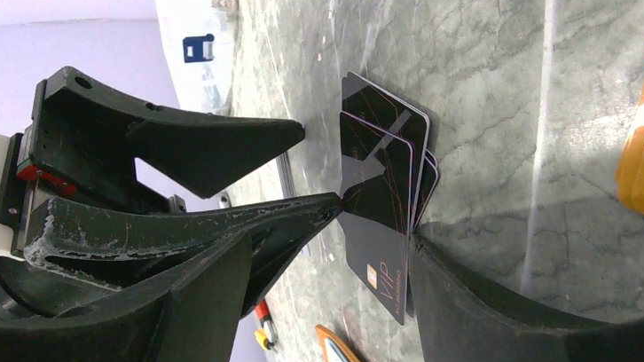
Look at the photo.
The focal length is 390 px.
How far is it, along the gripper's heading, from the fingertips to the black card at x=377, y=153 (cm)? Roughly is fine.
Answer: Around 3 cm to go.
In order to align with the black card at x=377, y=153, should the arm translate left or right?
Answer: Right.
